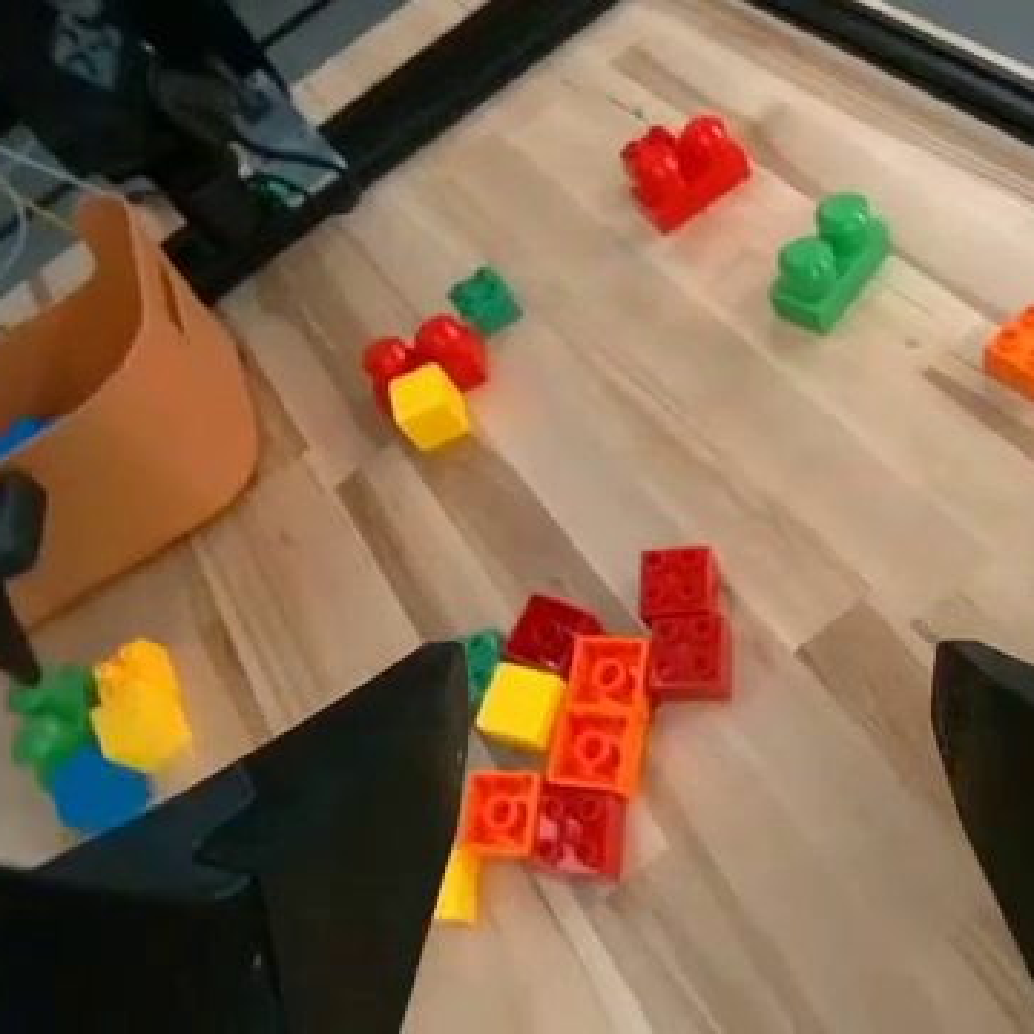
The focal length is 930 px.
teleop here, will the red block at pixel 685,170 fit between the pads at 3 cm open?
no
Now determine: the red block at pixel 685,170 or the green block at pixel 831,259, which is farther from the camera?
the red block
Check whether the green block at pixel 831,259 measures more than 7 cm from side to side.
no
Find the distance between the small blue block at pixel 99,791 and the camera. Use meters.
0.44 m
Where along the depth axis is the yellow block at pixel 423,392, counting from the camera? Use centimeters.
50 cm
